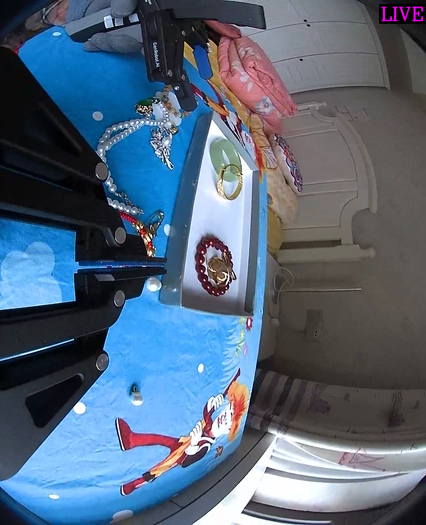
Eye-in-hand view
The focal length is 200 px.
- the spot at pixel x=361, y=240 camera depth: 35 inches
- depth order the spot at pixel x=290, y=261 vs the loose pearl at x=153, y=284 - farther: The spot at pixel x=290, y=261
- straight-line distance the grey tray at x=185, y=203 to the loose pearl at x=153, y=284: 4 inches
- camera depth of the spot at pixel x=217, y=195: 12 inches
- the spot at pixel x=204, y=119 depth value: 10 inches
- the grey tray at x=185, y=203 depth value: 8 inches
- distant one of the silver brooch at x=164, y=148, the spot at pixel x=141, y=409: The silver brooch at x=164, y=148
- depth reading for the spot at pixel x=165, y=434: 7 inches
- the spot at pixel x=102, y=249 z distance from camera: 3 inches
